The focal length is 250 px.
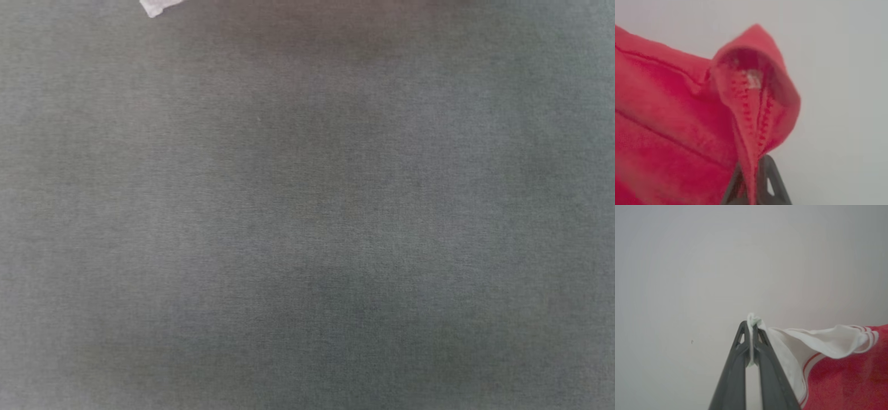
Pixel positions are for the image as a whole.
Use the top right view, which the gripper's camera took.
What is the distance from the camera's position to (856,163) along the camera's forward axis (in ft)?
1.102

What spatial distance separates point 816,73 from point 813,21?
0.185 ft

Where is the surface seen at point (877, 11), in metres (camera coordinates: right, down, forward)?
(0.122, -0.087, 0.250)

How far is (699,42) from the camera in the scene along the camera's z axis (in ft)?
0.976

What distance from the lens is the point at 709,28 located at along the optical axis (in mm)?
287

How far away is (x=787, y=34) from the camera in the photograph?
0.275m

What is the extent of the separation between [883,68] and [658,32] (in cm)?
25.5

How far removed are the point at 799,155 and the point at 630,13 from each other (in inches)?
10.84

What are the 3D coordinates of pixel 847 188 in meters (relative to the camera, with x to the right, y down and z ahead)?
(0.138, 0.125, 0.359)

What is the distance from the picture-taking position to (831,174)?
352 mm

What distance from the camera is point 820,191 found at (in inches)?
14.59

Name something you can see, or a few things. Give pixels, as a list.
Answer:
- garment [627,131]

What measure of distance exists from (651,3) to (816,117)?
23.3 cm

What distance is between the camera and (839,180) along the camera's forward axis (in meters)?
0.354

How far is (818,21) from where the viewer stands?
264 mm
